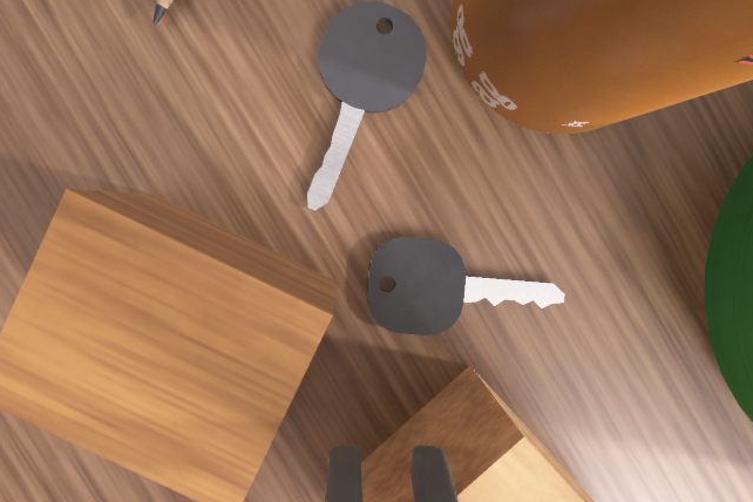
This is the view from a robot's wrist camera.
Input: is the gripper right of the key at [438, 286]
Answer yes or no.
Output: no
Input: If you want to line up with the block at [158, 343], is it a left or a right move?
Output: left
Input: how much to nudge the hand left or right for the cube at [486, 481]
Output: right 1.8 cm
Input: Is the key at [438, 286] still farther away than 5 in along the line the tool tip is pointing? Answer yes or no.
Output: no
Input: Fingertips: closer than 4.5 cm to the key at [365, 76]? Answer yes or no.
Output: no
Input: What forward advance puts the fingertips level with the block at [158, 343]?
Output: 1.0 cm
